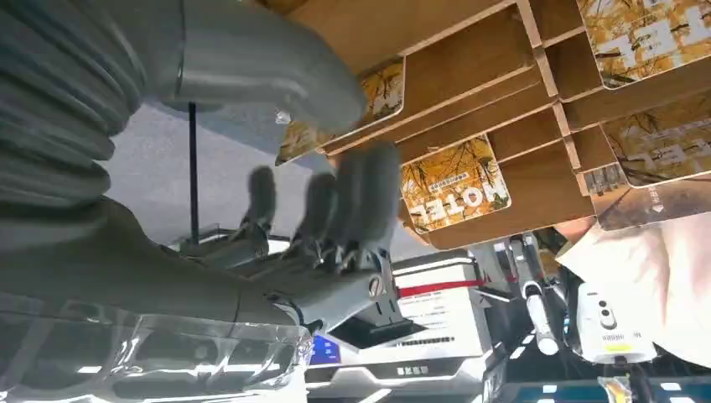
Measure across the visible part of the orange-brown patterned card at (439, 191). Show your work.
Real size ≈ 5.3 cm
Edges: (406, 204), (499, 169)
Size in pixels = √((499 − 406)² + (204 − 169)²) = 99 px
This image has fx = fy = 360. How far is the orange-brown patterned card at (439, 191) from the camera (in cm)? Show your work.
Depth = focal length × real size ÷ size in pixels = 360 × 5.3 ÷ 99 = 19.3 cm
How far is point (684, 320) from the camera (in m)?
0.671
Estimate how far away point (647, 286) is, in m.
0.693
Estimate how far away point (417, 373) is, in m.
5.941
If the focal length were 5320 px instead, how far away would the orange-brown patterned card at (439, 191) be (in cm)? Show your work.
Depth = focal length × real size ÷ size in pixels = 5320 × 5.3 ÷ 99 = 284.8 cm
